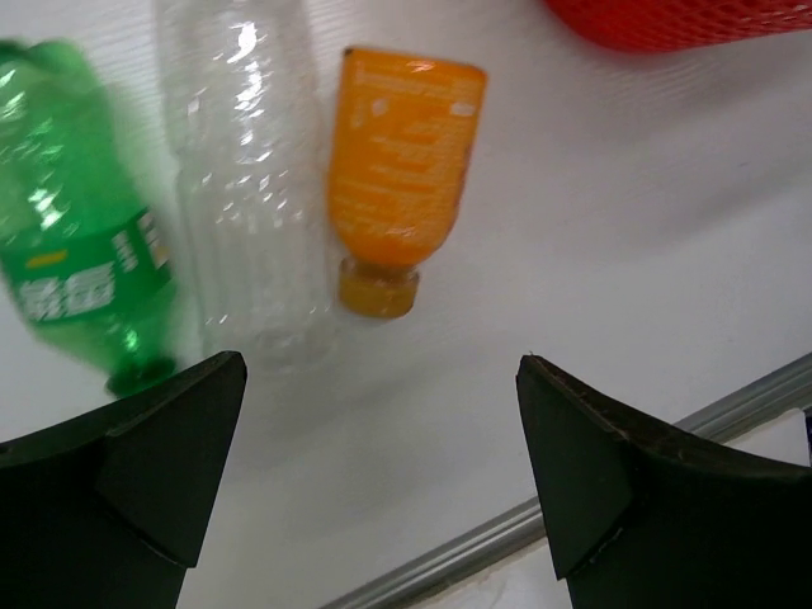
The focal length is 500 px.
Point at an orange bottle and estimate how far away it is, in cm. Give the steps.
Location: (404, 152)
Edge pixels: (373, 318), (417, 56)
Size in the image = √((417 - 373)² + (318 - 56)²) = 266 px
Physical size ≈ 11.6 cm
Distance from the camera = focal length × physical size / size in the image = 500 × 11.6 / 266 = 21.8 cm
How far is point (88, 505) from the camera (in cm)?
7.6
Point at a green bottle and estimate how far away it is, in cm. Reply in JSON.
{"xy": [83, 254], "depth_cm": 18.6}
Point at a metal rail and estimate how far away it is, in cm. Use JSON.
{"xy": [508, 527], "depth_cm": 33.3}
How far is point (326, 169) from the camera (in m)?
0.25
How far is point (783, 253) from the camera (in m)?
0.34
